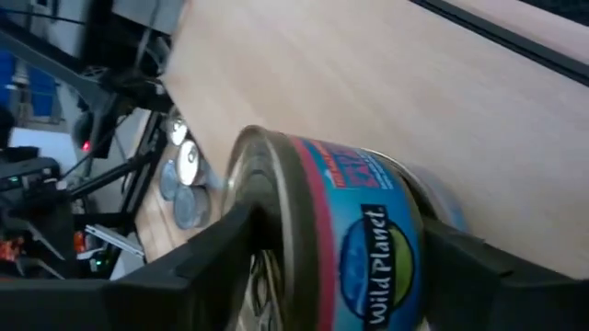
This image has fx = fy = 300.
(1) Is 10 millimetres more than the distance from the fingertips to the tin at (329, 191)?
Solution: No.
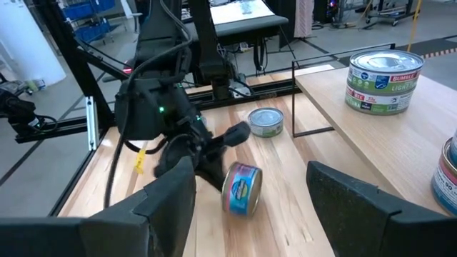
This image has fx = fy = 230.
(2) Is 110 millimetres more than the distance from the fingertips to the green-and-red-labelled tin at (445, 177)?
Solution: No.
